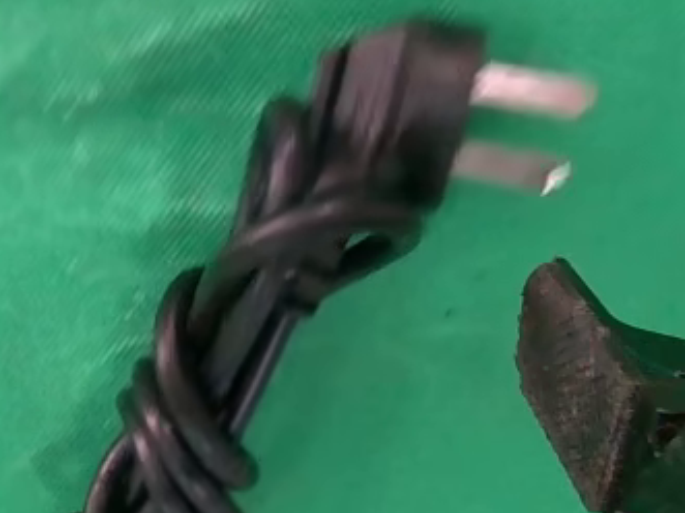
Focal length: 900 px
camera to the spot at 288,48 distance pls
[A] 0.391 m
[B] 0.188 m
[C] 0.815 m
B
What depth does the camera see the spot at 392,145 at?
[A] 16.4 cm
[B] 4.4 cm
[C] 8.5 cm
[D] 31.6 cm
A
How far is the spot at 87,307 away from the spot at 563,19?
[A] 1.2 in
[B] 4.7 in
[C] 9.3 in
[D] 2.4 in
B
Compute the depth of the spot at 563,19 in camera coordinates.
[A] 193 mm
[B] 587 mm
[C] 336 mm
A
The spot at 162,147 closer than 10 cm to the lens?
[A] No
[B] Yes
A
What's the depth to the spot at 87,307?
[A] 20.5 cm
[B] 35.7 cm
A
